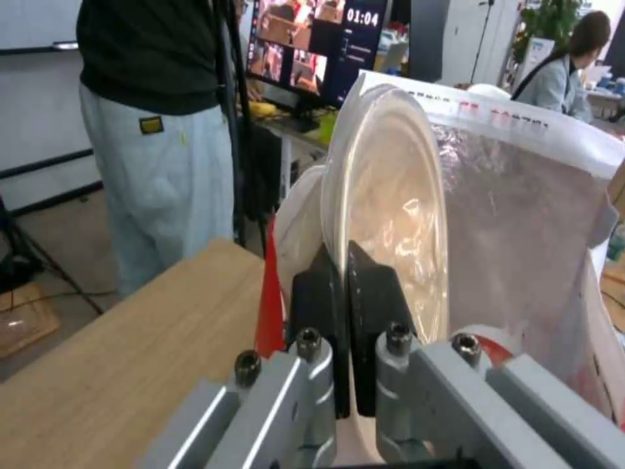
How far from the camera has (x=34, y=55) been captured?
1.946m

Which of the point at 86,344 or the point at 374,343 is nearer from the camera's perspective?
the point at 374,343

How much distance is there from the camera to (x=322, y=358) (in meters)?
0.093

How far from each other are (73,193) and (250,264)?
7.732 ft

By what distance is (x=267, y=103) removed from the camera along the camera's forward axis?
1368 mm

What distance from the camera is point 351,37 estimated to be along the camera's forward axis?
3.598ft

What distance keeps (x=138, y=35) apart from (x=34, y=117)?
1.998 metres

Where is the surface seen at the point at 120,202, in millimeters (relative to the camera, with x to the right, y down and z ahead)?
(-522, -76, 866)

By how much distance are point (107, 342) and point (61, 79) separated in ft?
7.551

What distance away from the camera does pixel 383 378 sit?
92 millimetres

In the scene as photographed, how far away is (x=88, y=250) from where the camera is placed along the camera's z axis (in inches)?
74.59

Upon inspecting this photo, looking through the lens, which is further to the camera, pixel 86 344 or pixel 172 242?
pixel 172 242

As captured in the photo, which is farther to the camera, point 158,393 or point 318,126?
point 318,126

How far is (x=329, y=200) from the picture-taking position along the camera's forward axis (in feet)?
0.465

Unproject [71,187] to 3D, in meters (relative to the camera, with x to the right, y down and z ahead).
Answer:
(-1.729, -0.287, 2.287)

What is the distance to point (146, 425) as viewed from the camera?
0.382 m

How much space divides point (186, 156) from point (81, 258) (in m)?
1.493

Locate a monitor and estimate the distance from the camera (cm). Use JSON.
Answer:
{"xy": [312, 48], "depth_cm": 117.7}
